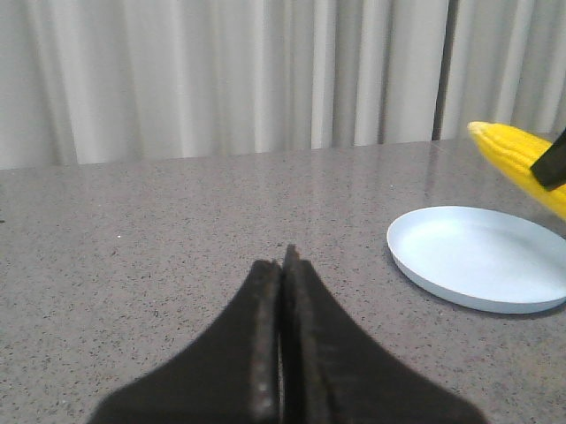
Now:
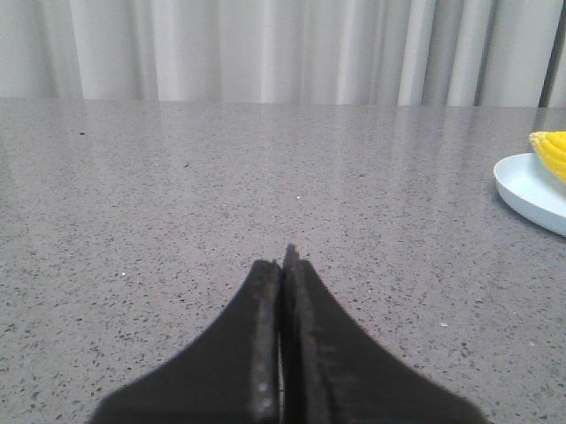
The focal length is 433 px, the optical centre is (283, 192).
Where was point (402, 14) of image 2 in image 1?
[307, 67]
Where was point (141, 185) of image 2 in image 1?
[71, 284]
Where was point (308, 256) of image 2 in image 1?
hidden
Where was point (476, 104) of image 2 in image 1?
[380, 139]
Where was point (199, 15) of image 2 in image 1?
[112, 78]
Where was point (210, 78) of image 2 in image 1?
[130, 135]
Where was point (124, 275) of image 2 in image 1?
[64, 400]
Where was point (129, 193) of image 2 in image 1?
[59, 296]
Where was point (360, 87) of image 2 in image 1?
[276, 133]
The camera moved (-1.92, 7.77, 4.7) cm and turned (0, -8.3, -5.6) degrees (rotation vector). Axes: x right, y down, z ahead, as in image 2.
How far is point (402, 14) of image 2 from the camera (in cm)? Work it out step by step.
In image 1: (307, 67)
Lens distortion: small
Corrected for the turn = (307, 67) rotated by (0, 8.3, 5.6) degrees = (383, 70)
Shift in y = 70 - 14 = 56 px
Pixels from centre = 70 - 192 = -122 px
Depth = (focal length · move down - pixels from centre · move ahead) / shift = (433 · 7.77 - (-122) · 4.7) / 56 = (3364.41 - (-573.4)) / 56 = 3937.81 / 56 = 70.3 cm
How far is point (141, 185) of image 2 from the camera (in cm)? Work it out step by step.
In image 1: (71, 284)
Lens distortion: small
Corrected for the turn = (71, 284) rotated by (0, 8.3, 5.6) degrees = (137, 262)
Shift in y = 262 - 185 = 77 px
Pixels from centre = 262 - 192 = 70 px
Depth = (focal length · move down - pixels from centre · move ahead) / shift = (433 · 7.77 - 70 · 4.7) / 77 = (3364.41 - 329) / 77 = 3035.41 / 77 = 39.4 cm
